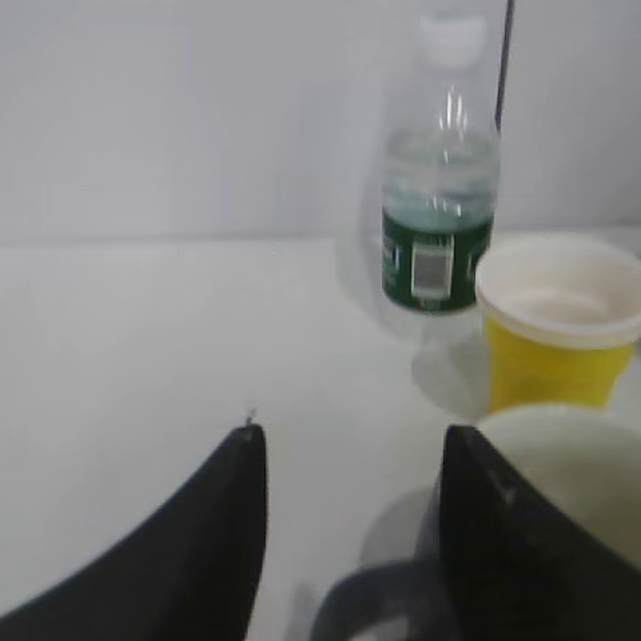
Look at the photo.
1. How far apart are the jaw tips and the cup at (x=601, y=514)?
137 mm
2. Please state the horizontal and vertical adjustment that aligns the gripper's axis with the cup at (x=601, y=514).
right 85 mm, down 70 mm
